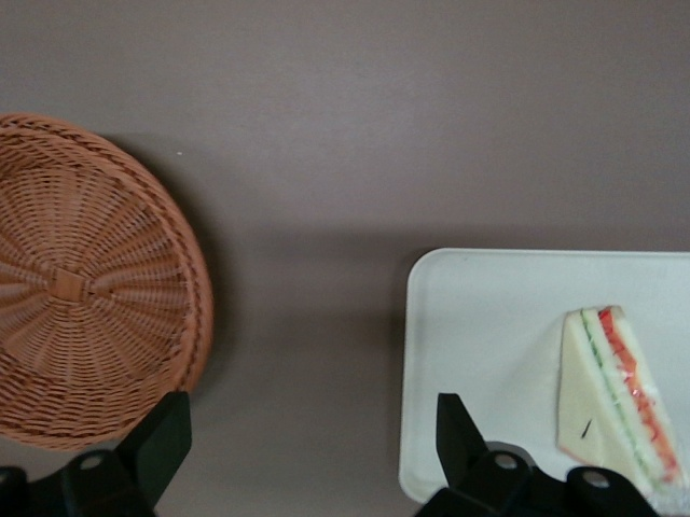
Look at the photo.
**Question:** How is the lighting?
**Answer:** Dim, with soft shadows

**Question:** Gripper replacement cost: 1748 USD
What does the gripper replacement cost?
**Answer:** 1748 USD

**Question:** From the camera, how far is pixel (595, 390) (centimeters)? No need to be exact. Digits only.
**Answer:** 36

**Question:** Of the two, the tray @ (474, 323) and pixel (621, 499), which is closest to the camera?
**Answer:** pixel (621, 499)

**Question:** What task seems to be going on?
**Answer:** Probably picking up or placing food

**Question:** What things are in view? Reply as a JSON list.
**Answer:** ["round wicker basket", "white tray", "sandwich wedge", "black gripper parts", "grey surface"]

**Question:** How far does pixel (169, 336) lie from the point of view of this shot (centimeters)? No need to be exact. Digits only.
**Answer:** 39

